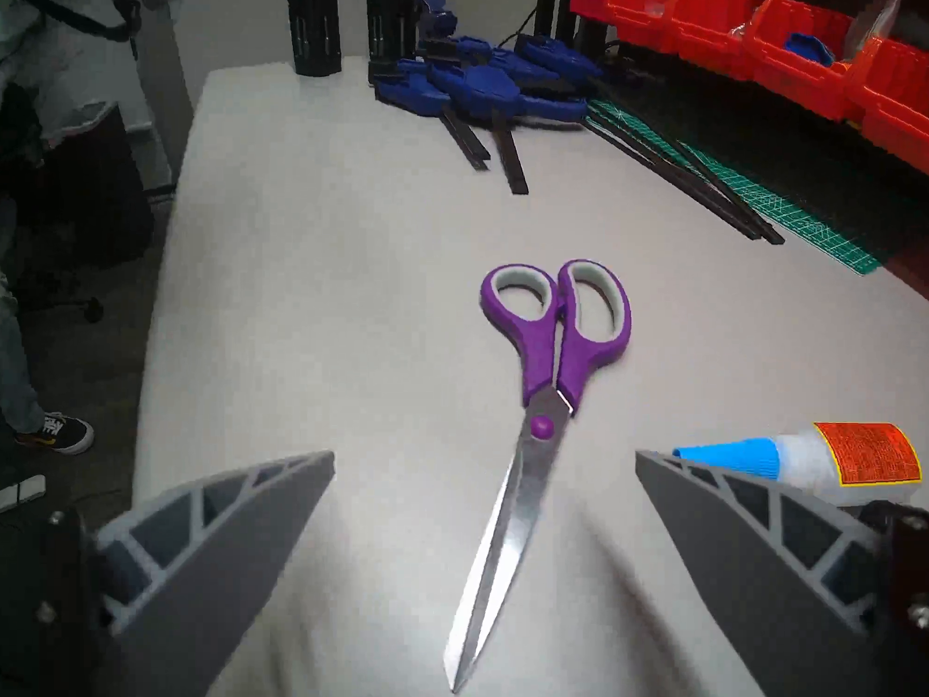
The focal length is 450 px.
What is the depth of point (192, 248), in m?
0.268
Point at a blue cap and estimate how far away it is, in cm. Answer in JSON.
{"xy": [751, 456], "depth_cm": 15.7}
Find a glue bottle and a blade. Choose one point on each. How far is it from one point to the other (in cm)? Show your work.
Glue bottle: at (851, 463), depth ≈ 15.2 cm
Blade: at (520, 498), depth ≈ 16.1 cm
Difference in the image plane ≈ 12.6 cm
Depth difference = 16.1 - 15.2 = 0.9 cm
Distance = √(difference in the image plane² + depth difference²) = √(12.6² + 0.9²) = 12.6 cm
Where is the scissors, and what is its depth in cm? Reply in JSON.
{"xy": [553, 395], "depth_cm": 18.8}
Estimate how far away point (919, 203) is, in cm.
42.6
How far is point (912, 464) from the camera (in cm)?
15.1
